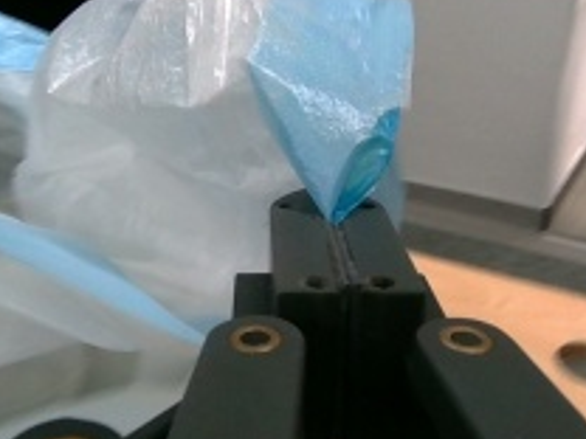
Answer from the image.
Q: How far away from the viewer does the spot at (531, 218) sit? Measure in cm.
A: About 186.1 cm.
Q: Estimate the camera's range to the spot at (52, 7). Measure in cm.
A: Somewhere near 129.6 cm.
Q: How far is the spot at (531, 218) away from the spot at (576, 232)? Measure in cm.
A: 13.0 cm or so.
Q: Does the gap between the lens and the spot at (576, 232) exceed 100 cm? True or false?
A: True.
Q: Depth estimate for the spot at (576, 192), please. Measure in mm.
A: About 2053 mm.
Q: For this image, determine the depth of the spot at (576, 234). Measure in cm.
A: Roughly 181.7 cm.
